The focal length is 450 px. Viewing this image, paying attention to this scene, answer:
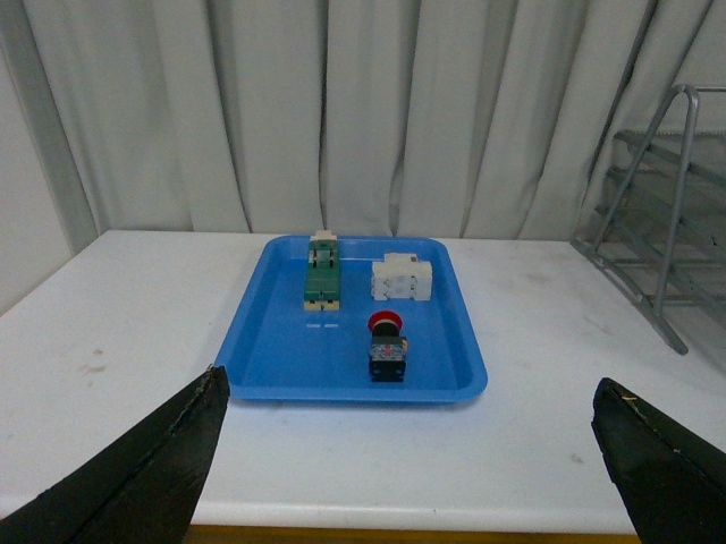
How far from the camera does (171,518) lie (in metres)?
0.079

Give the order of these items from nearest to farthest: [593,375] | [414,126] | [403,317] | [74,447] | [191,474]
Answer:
1. [191,474]
2. [74,447]
3. [593,375]
4. [403,317]
5. [414,126]

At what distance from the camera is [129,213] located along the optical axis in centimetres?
71.9

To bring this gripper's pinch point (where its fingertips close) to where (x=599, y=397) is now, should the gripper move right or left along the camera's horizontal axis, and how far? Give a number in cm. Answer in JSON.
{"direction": "right", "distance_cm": 4.3}

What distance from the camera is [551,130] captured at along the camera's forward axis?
649mm

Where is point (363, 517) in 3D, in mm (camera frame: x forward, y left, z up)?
(341, -1, -181)

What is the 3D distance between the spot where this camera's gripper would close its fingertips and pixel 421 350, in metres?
0.407

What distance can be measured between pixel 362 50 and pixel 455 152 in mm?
192

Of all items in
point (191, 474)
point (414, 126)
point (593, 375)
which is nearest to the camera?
point (191, 474)

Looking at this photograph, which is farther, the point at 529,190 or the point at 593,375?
the point at 529,190

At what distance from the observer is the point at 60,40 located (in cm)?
57.0

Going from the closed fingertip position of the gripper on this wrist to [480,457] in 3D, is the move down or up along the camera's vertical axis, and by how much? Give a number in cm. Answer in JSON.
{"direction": "down", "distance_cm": 13.1}

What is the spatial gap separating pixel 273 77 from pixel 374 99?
0.136 meters

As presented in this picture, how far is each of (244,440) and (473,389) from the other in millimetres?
210

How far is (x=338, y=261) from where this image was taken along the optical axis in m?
0.606

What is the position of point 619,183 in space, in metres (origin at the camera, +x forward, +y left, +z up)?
(0.628, -0.359, 0.134)

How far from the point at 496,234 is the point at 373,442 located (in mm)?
457

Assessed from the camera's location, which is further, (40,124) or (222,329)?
(40,124)

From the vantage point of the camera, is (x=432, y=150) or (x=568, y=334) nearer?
(x=568, y=334)

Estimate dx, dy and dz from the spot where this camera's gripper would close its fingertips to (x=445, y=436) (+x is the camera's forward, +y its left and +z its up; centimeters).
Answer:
(30.0, -6.5, -12.0)

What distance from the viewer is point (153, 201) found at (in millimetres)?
707

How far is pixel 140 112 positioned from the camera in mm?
627

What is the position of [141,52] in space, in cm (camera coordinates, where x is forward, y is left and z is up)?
(58.2, 28.7, 29.4)

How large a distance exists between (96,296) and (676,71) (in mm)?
809

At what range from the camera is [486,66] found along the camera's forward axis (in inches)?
23.44

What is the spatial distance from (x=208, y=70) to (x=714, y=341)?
27.64 inches

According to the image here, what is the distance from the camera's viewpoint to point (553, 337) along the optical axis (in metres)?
0.530
